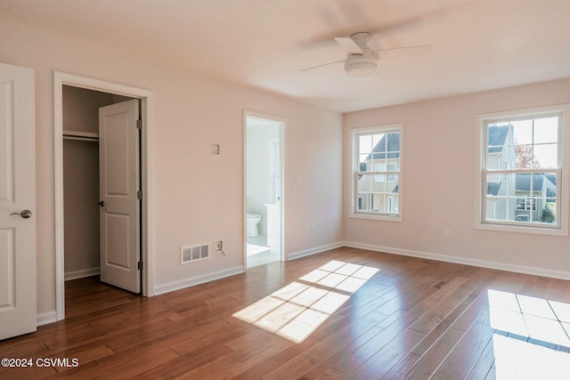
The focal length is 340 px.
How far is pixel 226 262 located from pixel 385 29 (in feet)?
10.5

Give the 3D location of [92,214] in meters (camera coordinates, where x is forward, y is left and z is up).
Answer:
(4.50, 2.56, -0.33)

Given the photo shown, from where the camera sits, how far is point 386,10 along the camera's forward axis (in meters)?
2.50

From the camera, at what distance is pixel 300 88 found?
15.1ft

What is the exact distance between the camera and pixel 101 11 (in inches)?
99.5

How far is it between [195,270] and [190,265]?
0.11 m

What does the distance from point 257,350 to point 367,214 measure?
13.5ft

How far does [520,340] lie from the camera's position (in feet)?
8.62

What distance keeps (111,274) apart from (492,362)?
151 inches

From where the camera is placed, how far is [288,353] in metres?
2.42

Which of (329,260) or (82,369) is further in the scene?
(329,260)

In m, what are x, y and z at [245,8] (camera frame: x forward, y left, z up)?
(2.49, 0.29, 1.33)

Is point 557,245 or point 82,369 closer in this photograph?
point 82,369

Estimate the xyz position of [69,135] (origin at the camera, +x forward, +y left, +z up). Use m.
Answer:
(4.11, 2.62, 0.66)

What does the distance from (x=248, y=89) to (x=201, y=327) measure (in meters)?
3.09

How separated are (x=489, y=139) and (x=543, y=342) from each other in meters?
3.10

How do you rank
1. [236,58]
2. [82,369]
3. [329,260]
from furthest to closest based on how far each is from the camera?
[329,260] → [236,58] → [82,369]

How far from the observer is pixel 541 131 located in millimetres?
4492

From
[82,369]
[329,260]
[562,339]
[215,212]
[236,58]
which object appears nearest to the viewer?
[82,369]

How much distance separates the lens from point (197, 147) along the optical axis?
403 cm

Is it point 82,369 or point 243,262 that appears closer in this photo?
point 82,369

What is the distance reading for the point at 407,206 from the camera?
560 cm

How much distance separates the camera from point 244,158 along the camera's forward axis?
457 centimetres
